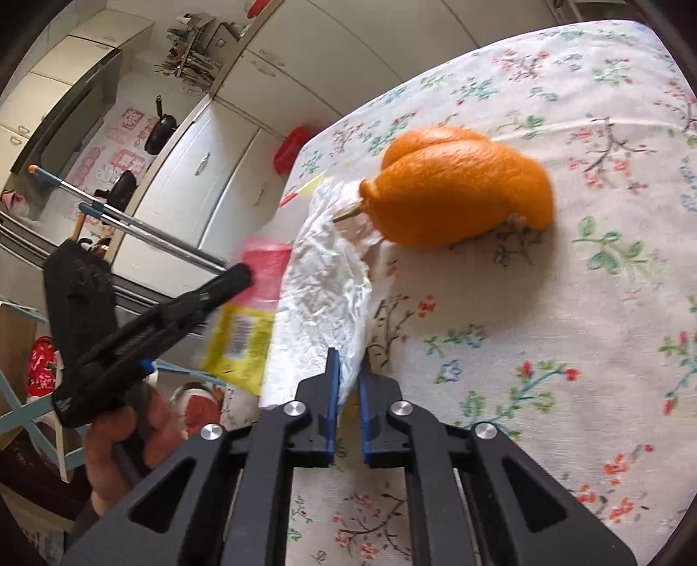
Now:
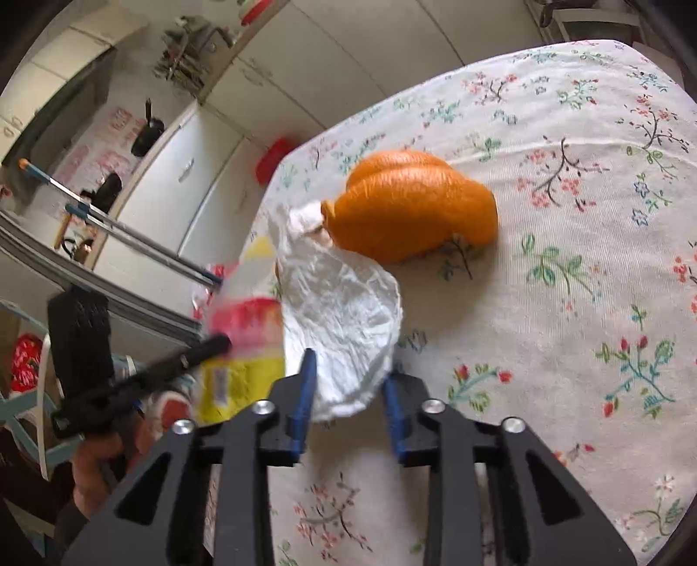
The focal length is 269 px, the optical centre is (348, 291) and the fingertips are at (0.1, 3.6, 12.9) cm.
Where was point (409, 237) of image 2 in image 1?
[463, 219]
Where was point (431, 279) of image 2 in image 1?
[486, 266]
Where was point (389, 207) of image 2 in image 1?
[441, 184]
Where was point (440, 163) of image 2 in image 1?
[487, 139]
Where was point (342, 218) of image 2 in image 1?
[386, 197]
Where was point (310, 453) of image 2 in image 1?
[349, 457]
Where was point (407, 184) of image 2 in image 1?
[460, 159]
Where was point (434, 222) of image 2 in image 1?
[493, 201]
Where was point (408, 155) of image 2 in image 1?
[451, 130]
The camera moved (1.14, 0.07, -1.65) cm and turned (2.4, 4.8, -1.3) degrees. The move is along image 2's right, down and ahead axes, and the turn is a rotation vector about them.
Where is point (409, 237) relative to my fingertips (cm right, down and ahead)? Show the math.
In image 1: (463, 219)
Lens distortion: too large to triangulate
Depth ≈ 12.8 cm
Right of the camera = (x − centre x) × depth ÷ focal length = (409 − 348) × 12.8 ÷ 269 = 2.9 cm
Down from the camera = (y − centre y) × depth ÷ focal length = (237 − 291) × 12.8 ÷ 269 = -2.6 cm
Offset = (right, down, depth) − fingertips = (2.9, -2.6, 12.8) − (0.1, 3.6, 12.9) = (2.8, -6.2, -0.1) cm
Between the fingers? no
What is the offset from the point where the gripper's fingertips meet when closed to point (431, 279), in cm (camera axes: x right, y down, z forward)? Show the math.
In image 1: (486, 266)
Lens distortion: too large to triangulate
Depth ≈ 13.1 cm
Right of the camera ≈ 4.2 cm
Down from the camera ≈ -0.6 cm
Offset = (right, down, depth) − fingertips = (4.2, -0.6, 13.1) − (0.1, 3.6, 12.9) = (4.1, -4.2, 0.2) cm
Between the fingers? no
